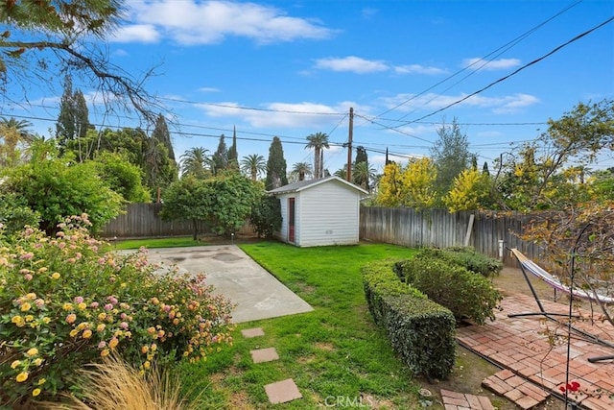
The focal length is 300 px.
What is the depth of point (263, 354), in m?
3.137
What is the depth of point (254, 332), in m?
3.711
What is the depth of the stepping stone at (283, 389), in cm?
252.7
